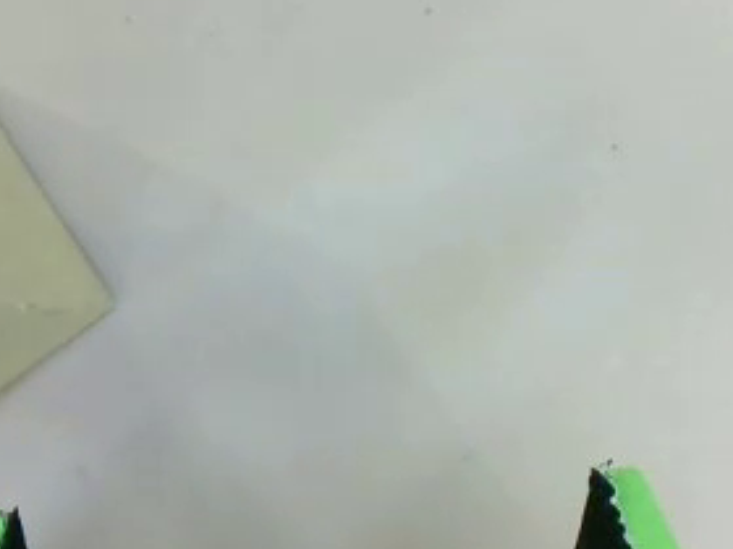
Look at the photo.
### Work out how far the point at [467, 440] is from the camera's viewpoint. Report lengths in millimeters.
237 mm

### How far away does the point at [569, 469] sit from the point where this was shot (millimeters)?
236 mm

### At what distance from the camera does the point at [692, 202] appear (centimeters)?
23.9 cm

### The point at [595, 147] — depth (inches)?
9.5 in

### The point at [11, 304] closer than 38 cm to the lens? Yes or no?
yes

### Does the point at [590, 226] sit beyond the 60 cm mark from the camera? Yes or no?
no

